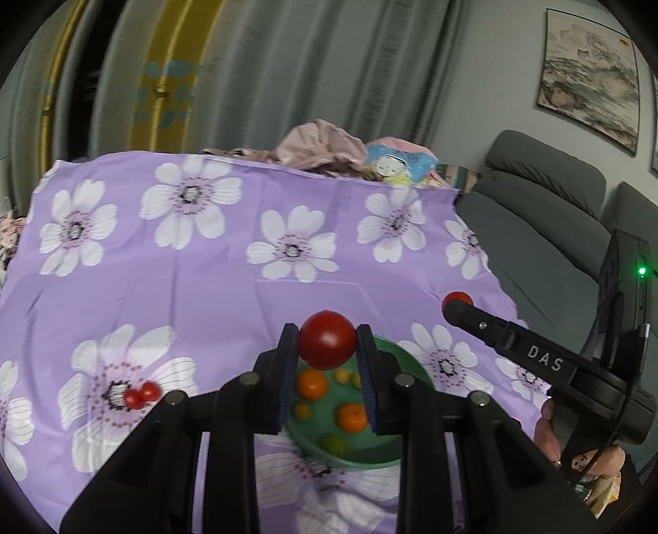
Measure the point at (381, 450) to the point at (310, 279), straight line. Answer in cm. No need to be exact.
About 38 cm, straight-line.

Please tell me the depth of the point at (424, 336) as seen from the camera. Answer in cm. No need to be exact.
It's roughly 51 cm from the lens.

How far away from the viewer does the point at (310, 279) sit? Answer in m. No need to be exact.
The point at (310, 279) sits about 0.56 m away.

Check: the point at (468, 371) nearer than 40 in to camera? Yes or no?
Yes

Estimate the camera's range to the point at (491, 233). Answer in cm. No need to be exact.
71 cm from the camera.

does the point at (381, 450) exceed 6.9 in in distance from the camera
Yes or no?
Yes

